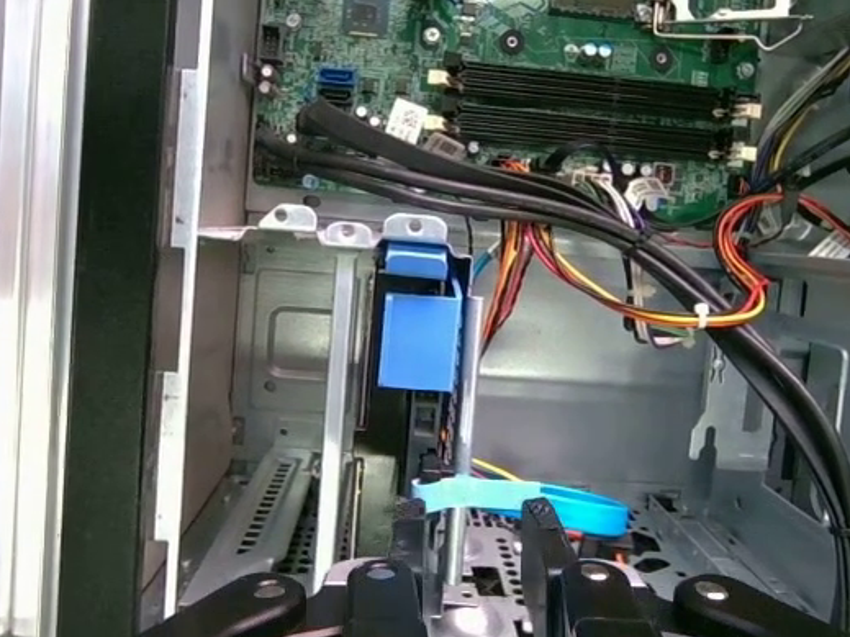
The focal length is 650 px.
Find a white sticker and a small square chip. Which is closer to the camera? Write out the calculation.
White sticker: pixel (406, 120), depth ≈ 24.6 cm
Small square chip: pixel (366, 9), depth ≈ 30.9 cm
Depths: 24.6 < 30.9
Closer: white sticker
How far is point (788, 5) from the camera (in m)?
0.297
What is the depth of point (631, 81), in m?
0.314
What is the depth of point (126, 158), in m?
0.154
